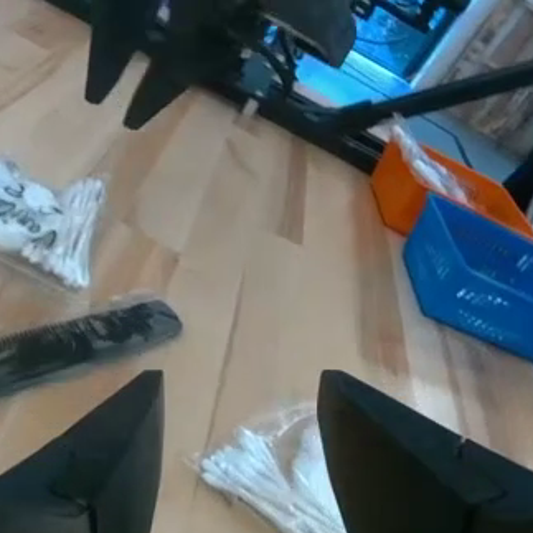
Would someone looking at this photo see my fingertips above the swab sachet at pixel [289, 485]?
yes
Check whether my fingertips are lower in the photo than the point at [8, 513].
no
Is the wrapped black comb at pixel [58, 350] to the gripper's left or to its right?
left
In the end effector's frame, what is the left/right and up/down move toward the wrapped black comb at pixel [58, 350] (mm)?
78 mm left, then 53 mm down
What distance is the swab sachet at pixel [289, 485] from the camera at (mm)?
roughly 245 mm
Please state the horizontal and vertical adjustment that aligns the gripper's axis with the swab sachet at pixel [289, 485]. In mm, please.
30 mm right, then 107 mm down
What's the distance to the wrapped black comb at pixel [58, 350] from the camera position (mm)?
roughly 254 mm
